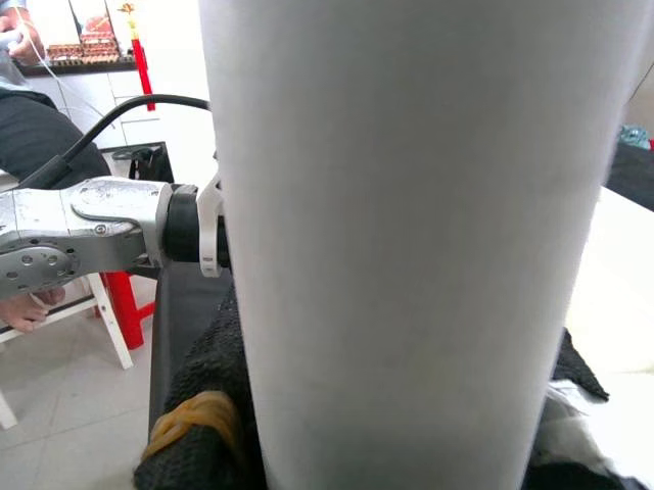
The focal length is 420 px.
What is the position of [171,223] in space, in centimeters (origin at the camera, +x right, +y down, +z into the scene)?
(-9.6, -1.2, 25.7)

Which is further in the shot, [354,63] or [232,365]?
[232,365]

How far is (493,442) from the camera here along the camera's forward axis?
2.32 inches

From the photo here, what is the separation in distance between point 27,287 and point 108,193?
7.0cm

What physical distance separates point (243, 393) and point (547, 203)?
5.4cm

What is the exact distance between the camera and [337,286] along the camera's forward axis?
4.9cm

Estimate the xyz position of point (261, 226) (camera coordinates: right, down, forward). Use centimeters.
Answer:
(-0.8, -0.2, 5.3)

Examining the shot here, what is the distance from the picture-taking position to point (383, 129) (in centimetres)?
4.3

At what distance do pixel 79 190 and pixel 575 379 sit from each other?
10.52 inches

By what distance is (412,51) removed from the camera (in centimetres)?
4.2

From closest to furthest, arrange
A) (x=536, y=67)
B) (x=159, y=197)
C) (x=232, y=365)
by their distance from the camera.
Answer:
(x=536, y=67) < (x=232, y=365) < (x=159, y=197)

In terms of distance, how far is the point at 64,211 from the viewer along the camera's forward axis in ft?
0.795

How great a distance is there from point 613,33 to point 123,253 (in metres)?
0.259

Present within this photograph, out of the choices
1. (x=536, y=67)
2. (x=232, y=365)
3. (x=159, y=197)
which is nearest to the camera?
(x=536, y=67)

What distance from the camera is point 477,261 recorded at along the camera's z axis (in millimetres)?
47

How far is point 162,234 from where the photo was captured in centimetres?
25.7

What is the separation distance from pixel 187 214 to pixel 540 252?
238 millimetres

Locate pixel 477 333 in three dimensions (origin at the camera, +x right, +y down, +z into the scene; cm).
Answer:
(1.8, 1.1, 5.0)

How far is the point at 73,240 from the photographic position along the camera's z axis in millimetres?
236

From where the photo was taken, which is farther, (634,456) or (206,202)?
(206,202)

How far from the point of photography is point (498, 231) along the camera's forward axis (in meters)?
0.046
